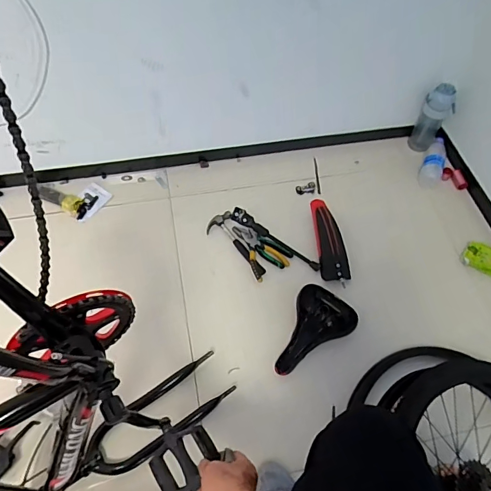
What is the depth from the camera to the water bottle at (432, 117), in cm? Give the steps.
Edge pixels: (448, 83), (419, 152)
True size across the view ≈ 22.6 cm
Apparent size = sqrt((448 - 419)^2 + (152 - 83)^2) = 75 px
Focal length ≈ 410 px
Distance = focal length * true size / apparent size = 410 * 22.6 / 75 = 123.5 cm
